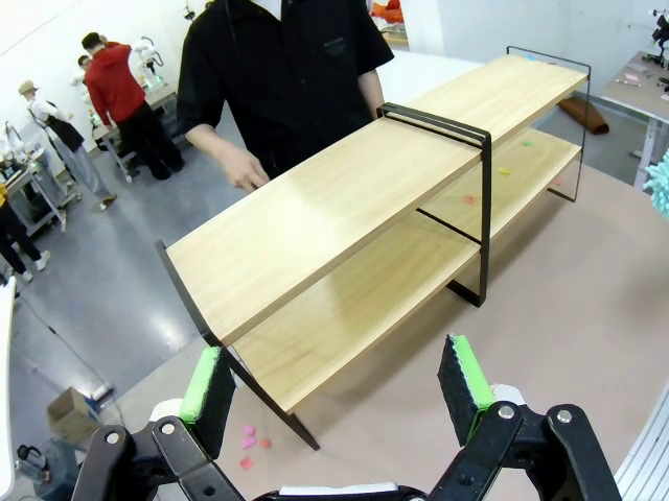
Between the point at (474, 42) and the point at (190, 173), the one closer to the camera is the point at (474, 42).
In this photo, of the point at (348, 347) and the black shirt at (283, 73), the one closer to the camera is the point at (348, 347).
Comparing how far the point at (569, 20) and the point at (615, 147) are from the camera, the farther is the point at (569, 20).
